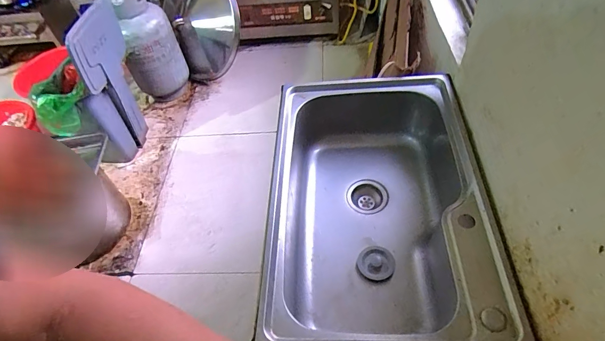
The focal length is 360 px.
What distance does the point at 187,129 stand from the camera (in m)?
2.036

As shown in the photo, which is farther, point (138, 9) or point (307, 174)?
point (138, 9)

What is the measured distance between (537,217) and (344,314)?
428 millimetres

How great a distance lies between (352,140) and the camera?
1069 millimetres

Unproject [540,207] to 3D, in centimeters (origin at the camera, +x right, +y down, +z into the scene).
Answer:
(35.9, 5.6, 55.1)

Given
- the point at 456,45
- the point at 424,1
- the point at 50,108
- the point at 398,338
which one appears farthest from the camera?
the point at 50,108

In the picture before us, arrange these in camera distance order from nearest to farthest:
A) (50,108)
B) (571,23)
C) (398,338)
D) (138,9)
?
(571,23) < (398,338) < (50,108) < (138,9)

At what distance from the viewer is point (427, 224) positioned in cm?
89.3

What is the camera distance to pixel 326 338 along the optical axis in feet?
2.004

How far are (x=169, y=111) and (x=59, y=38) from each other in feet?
3.133

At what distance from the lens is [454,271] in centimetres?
65.8

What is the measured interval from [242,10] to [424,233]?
75.11 inches

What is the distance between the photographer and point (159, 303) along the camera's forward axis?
33.5 cm

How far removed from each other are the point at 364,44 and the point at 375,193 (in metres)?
1.652

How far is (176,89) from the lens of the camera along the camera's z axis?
215.6cm

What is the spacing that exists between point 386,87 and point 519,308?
60.5 cm

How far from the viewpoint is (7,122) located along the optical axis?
205.1 cm

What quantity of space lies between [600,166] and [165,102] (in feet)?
6.938

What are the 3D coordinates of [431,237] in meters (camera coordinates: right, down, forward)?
(0.306, 0.159, 0.867)

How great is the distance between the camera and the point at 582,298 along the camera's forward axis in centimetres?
46.1

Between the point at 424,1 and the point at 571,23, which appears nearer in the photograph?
the point at 571,23

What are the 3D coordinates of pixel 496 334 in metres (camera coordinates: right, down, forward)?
(0.309, 0.262, 0.583)

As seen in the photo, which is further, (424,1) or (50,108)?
(50,108)
